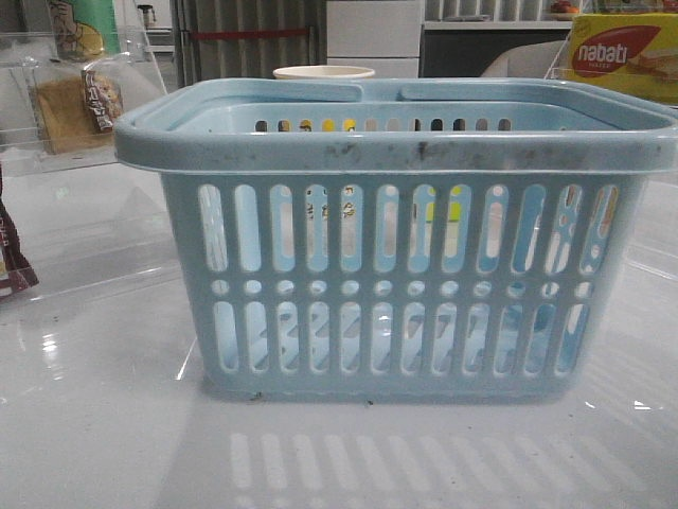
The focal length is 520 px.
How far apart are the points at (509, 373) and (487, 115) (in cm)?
23.0
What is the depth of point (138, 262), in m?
0.539
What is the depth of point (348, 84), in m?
0.448
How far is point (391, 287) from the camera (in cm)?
30.3
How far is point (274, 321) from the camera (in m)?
0.314
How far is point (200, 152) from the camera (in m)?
0.247
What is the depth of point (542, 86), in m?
0.434
